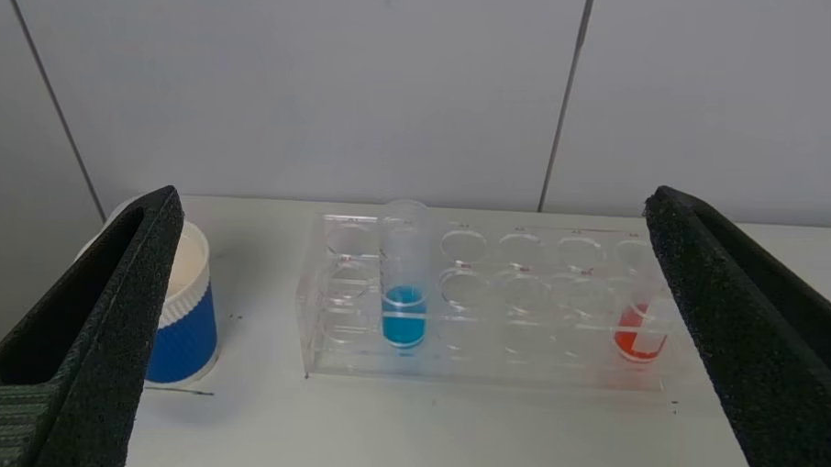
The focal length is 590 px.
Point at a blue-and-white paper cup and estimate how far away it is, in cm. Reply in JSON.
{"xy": [183, 356], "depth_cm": 37.7}
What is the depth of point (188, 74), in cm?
46.2
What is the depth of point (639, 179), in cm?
49.3
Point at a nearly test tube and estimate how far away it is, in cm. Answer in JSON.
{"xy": [399, 239], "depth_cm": 33.6}
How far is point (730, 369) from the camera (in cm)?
9.1
